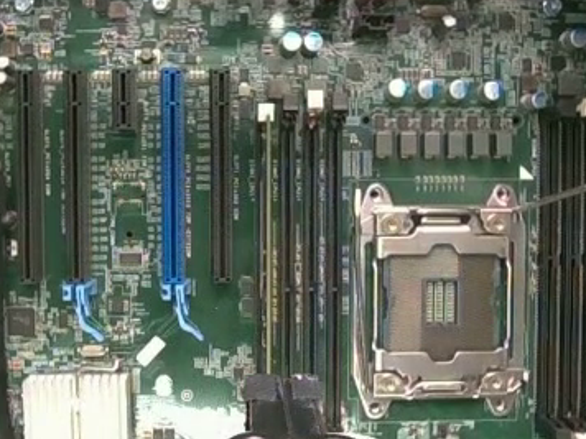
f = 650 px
**Question:** distance camera the ram located at column 269, row 255
**Answer:** ~0.281 m.

**Question:** Can you tell how far pixel column 104, row 0 is from the camera?
**Answer:** ~0.268 m.

**Question:** How far away does pixel column 535, row 293 sit from the point where this was shot?
**Answer:** ~0.296 m.

